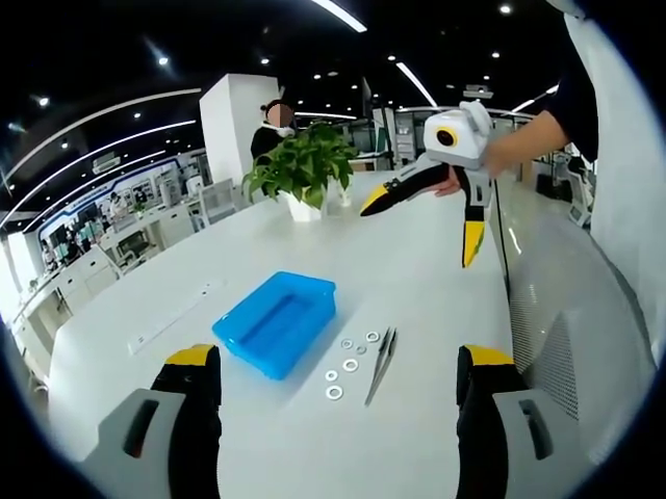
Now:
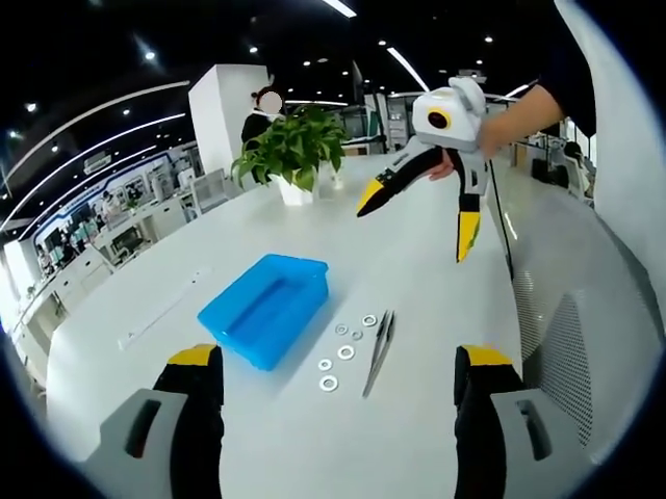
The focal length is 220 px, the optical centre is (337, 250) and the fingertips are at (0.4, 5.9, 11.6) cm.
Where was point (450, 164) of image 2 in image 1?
[456, 182]
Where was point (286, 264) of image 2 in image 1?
[297, 282]
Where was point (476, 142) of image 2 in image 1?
[481, 160]
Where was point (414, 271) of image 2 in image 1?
[417, 290]
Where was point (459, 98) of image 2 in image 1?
[466, 119]
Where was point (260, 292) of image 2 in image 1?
[272, 307]
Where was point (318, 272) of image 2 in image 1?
[327, 291]
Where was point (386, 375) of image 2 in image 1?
[388, 386]
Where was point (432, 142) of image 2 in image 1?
[439, 159]
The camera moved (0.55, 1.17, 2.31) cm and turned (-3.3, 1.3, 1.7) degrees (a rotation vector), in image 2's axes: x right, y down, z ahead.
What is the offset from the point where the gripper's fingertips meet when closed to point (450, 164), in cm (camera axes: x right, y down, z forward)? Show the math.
Match in image 1: (456, 182)
Lens distortion: too large to triangulate
Depth ≈ 24.4 cm
Right of the camera ≈ 14.7 cm
Down from the camera ≈ -11.2 cm
From the fingertips = (right, down, depth) - fingertips = (14.7, -11.2, 24.4) - (0.4, 5.9, 11.6) = (14.3, -17.1, 12.8) cm
Between the fingers? no
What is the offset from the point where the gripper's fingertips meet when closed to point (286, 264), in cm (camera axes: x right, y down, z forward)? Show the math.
Match in image 1: (297, 282)
Lens distortion: small
Without the rotation = (297, 282) rotated by (3.3, -1.3, -1.7) degrees = (293, 271)
Shift in x = 293 - 286 = 7 px, too small to triangulate
Depth ≈ 34.3 cm
Right of the camera = (x - centre x) × depth / focal length = (286 - 337) × 34.3 / 220 = -8.0 cm
Down from the camera = (y - centre y) × depth / focal length = (264 - 250) × 34.3 / 220 = 2.2 cm
From the fingertips = (right, down, depth) - fingertips = (-8.0, 2.2, 34.3) - (0.4, 5.9, 11.6) = (-8.4, -3.7, 22.7) cm
Between the fingers? no
